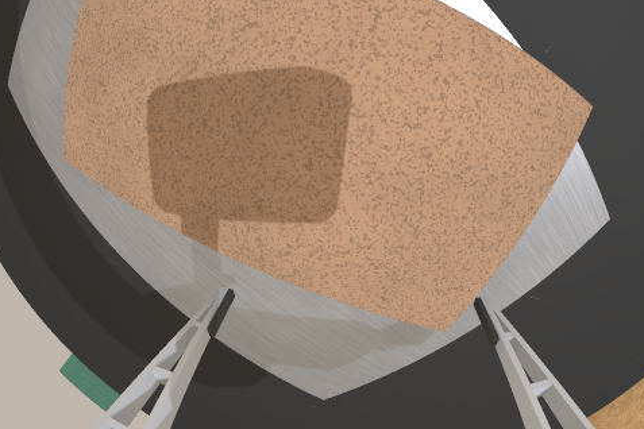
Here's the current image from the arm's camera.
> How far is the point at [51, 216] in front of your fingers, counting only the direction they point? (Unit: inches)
0.8 in
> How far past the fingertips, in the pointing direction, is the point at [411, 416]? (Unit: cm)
1.5 cm
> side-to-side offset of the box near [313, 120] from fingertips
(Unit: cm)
left by 1.0 cm
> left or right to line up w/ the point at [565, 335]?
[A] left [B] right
B
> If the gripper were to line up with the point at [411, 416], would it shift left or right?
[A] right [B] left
A
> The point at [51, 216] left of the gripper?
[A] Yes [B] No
A
